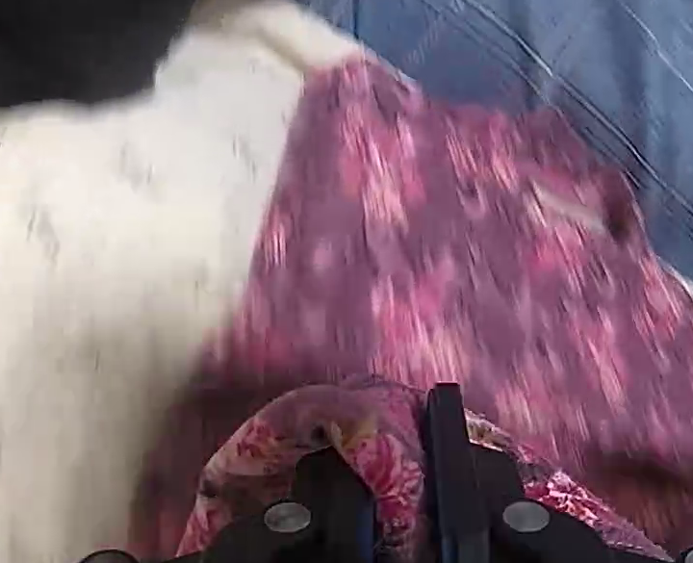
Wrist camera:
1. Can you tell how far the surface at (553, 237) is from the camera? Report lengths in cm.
34.4
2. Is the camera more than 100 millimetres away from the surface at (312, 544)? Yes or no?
No
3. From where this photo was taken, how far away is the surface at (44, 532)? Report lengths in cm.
16.8
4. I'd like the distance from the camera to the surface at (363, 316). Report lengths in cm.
25.0
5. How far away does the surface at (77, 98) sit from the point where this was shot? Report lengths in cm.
23.9
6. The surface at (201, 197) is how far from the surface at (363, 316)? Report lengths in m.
0.087
